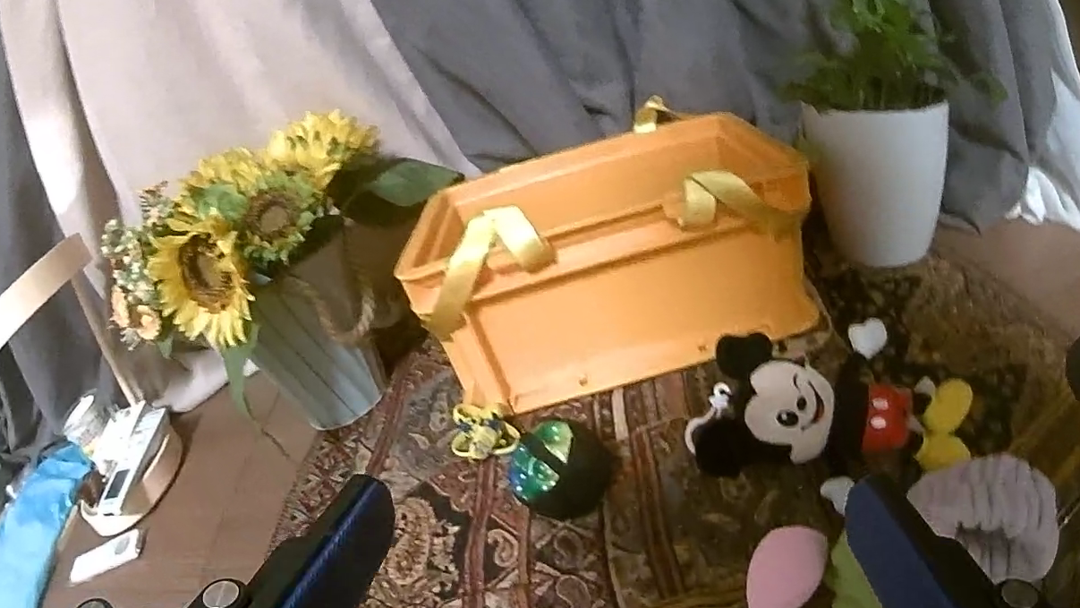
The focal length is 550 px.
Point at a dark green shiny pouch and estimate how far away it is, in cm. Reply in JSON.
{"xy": [559, 466], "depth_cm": 30.5}
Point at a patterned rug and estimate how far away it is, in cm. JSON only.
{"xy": [536, 573], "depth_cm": 30.2}
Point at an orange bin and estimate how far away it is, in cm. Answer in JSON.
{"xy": [626, 286], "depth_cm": 38.2}
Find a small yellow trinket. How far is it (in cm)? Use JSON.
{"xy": [478, 431], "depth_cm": 37.9}
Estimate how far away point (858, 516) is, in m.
0.10
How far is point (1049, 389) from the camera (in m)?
0.30
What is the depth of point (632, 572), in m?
0.29
